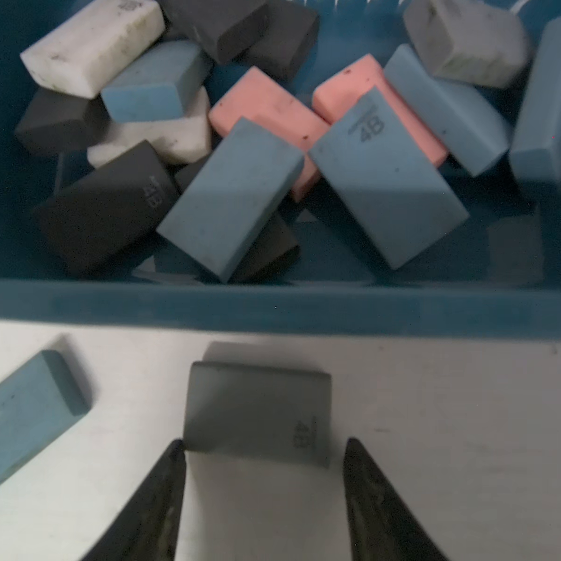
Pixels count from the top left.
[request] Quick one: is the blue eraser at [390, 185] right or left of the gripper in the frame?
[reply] right
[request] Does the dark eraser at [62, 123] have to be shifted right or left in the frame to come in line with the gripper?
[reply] right
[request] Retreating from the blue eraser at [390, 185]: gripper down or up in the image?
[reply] down
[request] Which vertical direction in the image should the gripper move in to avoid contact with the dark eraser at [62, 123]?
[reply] down
